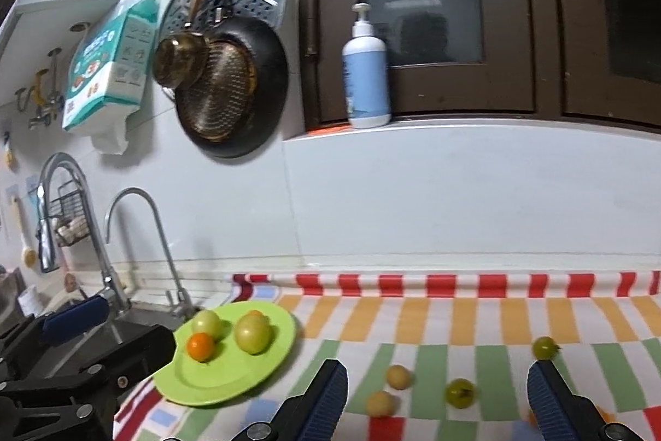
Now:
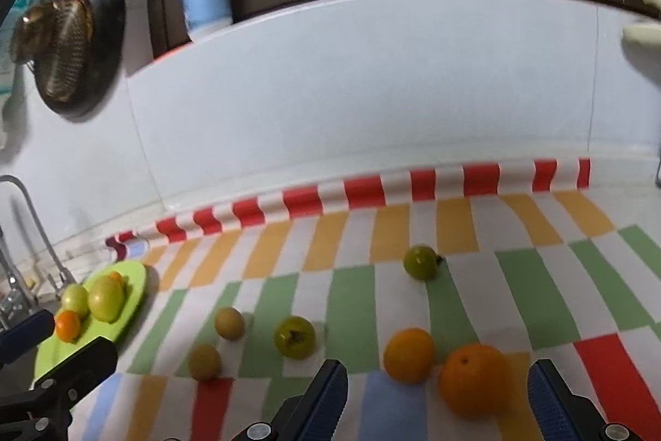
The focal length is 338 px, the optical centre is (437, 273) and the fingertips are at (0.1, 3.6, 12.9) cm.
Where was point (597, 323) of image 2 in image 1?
[658, 397]
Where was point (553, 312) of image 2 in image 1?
[630, 388]
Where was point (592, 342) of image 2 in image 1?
[654, 410]
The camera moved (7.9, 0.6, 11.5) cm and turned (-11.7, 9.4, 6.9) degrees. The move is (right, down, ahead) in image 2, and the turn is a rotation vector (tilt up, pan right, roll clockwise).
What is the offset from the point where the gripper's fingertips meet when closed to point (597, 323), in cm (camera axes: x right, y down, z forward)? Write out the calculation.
Match in image 1: (658, 397)
Lens distortion: too large to triangulate
Depth by eye ≈ 23.1 cm
Right of the camera ≈ 12.0 cm
Down from the camera ≈ 3.8 cm
From the fingertips = (right, down, depth) - fingertips = (12.0, 3.8, 23.1) - (0.1, 3.6, 12.9) = (11.9, 0.2, 10.2) cm
Between the fingers? no
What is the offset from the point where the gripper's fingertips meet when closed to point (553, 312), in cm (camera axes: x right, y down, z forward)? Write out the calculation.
Match in image 1: (630, 388)
Lens distortion: too large to triangulate
Depth by eye ≈ 24.4 cm
Right of the camera ≈ 8.8 cm
Down from the camera ≈ 2.9 cm
From the fingertips = (right, down, depth) - fingertips = (8.8, 2.9, 24.4) - (0.1, 3.6, 12.9) = (8.7, -0.7, 11.5) cm
Between the fingers? no
